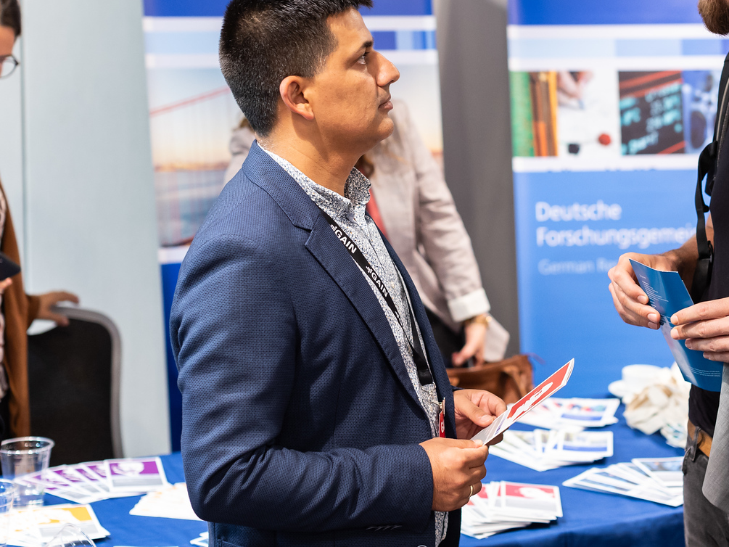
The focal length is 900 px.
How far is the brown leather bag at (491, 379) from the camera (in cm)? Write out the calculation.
Opposite edges: (449, 382), (532, 366)
Physical size: about 24.8 cm
Size in pixels = sqrt((532 - 449)^2 + (382 - 366)^2) = 85 px
Distance = focal length * physical size / size in pixels = 900 * 24.8 / 85 = 262.6 cm
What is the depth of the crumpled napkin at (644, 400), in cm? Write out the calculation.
Opposite edges: (675, 363), (675, 447)
Physical size: about 23.5 cm
Size in pixels = 447 - 363 = 84 px
Distance = focal length * physical size / size in pixels = 900 * 23.5 / 84 = 251.8 cm
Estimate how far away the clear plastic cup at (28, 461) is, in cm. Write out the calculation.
Opposite edges: (26, 436), (26, 508)
Physical size: about 14.5 cm
Size in pixels = 508 - 436 = 72 px
Distance = focal length * physical size / size in pixels = 900 * 14.5 / 72 = 181.2 cm
